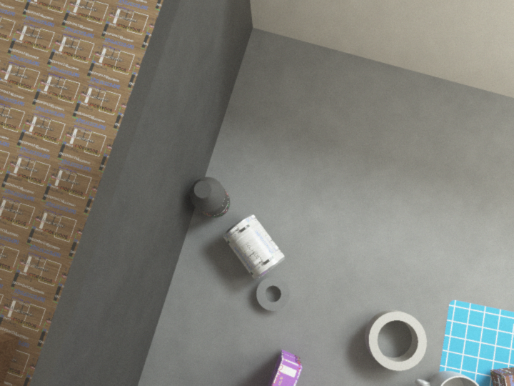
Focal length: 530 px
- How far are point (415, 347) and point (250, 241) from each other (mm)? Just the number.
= 372
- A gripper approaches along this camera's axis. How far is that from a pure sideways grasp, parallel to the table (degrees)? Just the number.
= 81
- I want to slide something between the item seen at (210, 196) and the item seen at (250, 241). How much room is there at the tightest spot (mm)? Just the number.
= 37
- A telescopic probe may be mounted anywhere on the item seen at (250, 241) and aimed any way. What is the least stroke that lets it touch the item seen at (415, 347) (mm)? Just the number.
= 207
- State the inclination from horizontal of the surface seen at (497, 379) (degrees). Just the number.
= 90
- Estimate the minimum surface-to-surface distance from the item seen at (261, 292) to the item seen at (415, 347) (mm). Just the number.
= 162
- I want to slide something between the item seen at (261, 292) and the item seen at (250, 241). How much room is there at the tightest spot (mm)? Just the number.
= 8
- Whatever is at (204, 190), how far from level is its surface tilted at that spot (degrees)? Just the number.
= 0
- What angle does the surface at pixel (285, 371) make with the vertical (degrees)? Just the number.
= 90
